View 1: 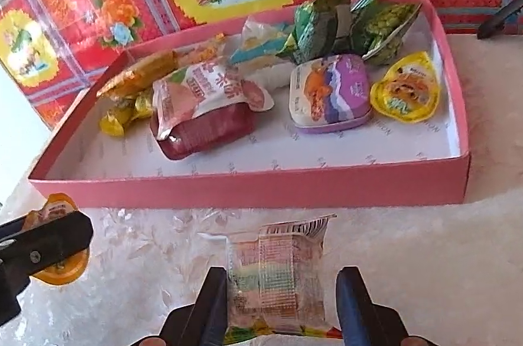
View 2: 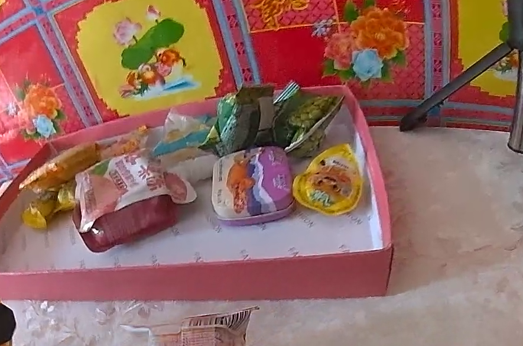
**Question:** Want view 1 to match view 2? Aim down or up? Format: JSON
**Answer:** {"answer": "up"}

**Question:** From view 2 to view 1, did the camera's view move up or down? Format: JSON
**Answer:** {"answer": "down"}

